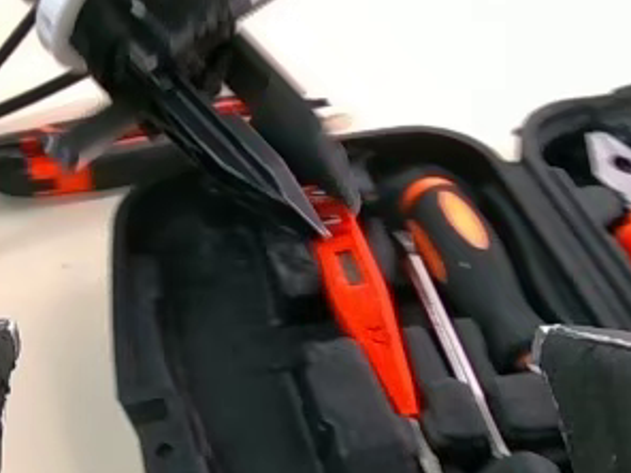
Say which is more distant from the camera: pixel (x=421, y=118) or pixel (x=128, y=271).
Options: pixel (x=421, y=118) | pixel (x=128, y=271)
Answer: pixel (x=421, y=118)
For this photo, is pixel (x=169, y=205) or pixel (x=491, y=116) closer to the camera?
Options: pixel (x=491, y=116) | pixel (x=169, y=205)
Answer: pixel (x=169, y=205)
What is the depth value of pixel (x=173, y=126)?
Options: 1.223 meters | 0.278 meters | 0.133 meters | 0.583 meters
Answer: 0.278 meters
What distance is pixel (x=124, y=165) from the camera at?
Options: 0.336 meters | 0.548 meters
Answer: 0.336 meters
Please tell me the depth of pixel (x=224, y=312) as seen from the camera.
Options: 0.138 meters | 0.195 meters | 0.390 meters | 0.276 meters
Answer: 0.276 meters
